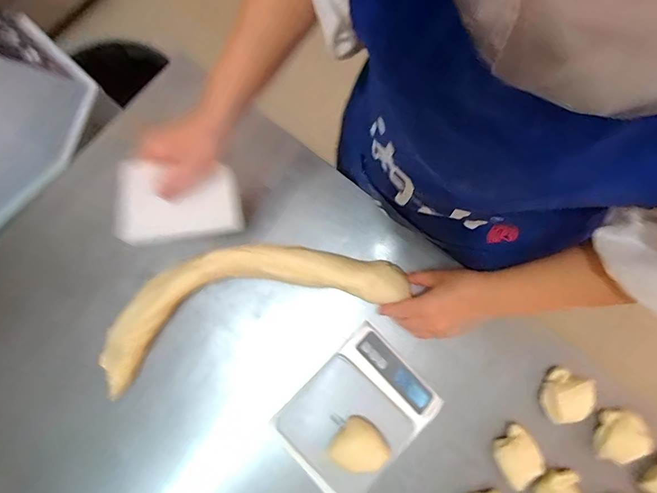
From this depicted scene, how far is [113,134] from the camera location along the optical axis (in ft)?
2.029

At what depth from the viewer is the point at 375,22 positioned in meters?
0.232

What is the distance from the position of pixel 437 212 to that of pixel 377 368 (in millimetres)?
240

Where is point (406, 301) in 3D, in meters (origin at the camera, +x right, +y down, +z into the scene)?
(0.100, 0.069, 0.487)

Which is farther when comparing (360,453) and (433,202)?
(360,453)

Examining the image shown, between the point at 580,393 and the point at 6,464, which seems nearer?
the point at 580,393

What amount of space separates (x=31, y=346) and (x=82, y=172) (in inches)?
11.27

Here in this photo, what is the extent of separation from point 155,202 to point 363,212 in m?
0.294

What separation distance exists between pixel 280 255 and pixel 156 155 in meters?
0.180

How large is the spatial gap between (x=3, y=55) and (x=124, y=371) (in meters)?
0.509

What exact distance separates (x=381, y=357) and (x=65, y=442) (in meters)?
0.551

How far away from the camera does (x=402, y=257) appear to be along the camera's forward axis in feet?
1.902

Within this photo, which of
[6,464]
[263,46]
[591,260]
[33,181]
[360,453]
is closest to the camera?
[591,260]

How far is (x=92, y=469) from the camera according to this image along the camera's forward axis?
0.680m

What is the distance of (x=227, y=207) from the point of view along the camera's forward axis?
19.85 inches

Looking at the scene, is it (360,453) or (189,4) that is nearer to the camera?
(360,453)

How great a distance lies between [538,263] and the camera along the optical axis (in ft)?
1.326

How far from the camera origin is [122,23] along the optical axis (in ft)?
5.457

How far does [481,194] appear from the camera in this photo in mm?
269

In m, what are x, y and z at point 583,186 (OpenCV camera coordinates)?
(0.144, -0.034, 0.211)

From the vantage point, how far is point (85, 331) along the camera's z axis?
664mm

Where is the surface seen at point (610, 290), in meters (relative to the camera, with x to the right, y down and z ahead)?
(0.270, 0.042, 0.355)

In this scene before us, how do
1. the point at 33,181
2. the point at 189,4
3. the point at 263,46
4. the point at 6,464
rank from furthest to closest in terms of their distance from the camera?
the point at 189,4 > the point at 33,181 > the point at 6,464 > the point at 263,46
